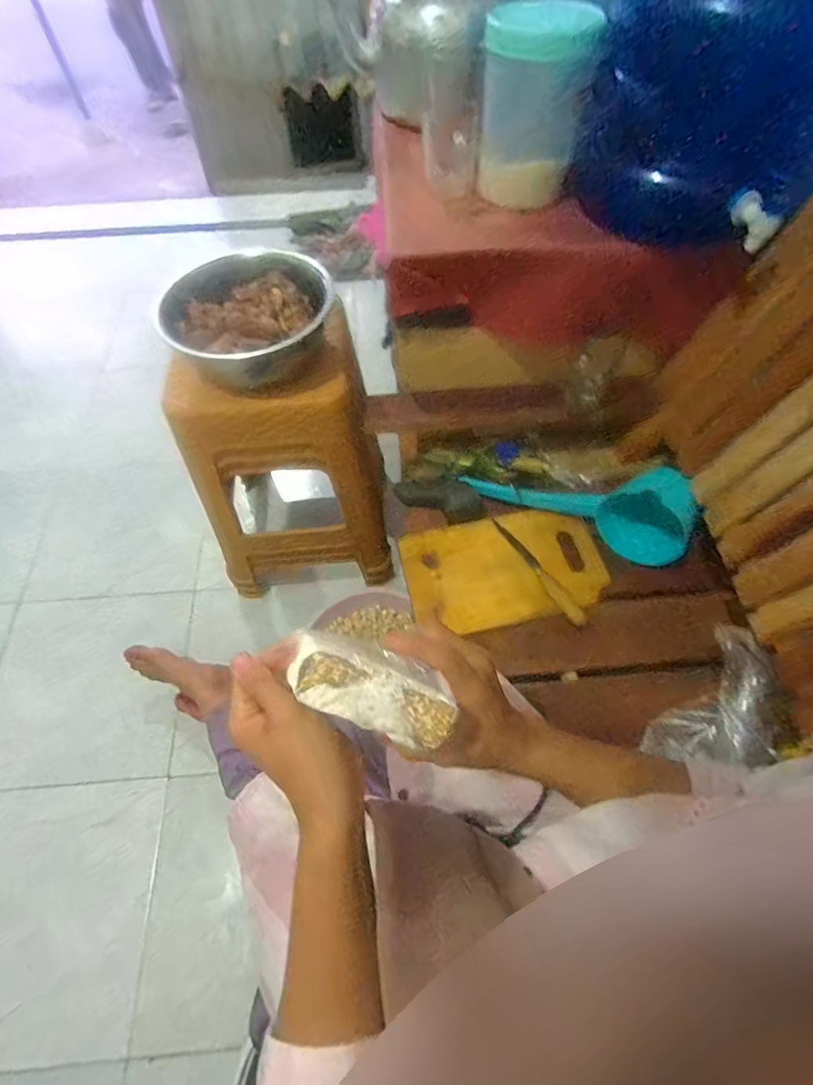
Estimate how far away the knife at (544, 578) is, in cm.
74.6
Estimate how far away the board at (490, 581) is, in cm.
76.4
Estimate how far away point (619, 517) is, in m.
0.747
